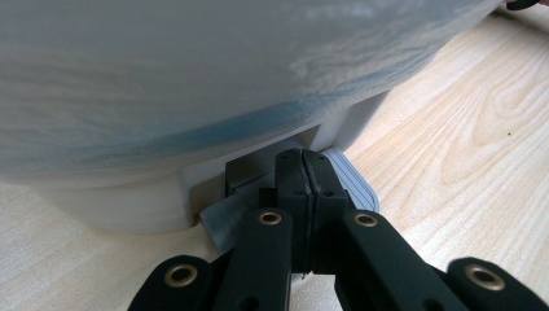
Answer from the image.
**Question:** Depth estimate for the grey pedal located at (350, 180), please.
**Answer:** 4.0 inches

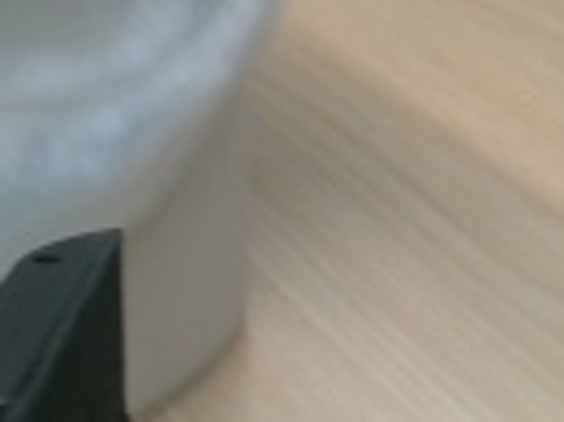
**Question:** Depth estimate for point (157, 320), please.
**Answer:** 11.0 inches

